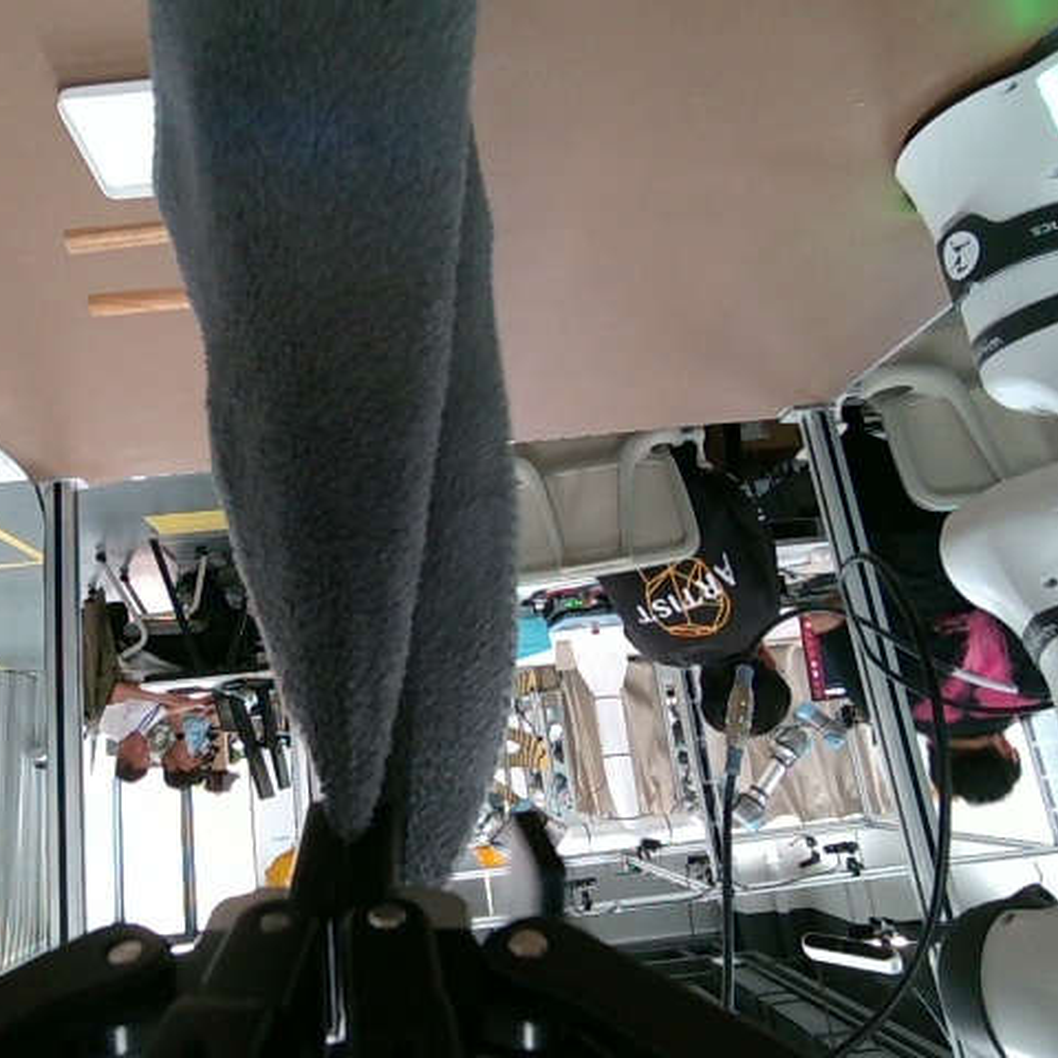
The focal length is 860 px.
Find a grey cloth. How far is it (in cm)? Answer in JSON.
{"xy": [353, 441], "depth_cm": 14.7}
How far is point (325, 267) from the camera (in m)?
0.145
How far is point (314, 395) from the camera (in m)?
0.146
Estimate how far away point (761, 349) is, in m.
1.020
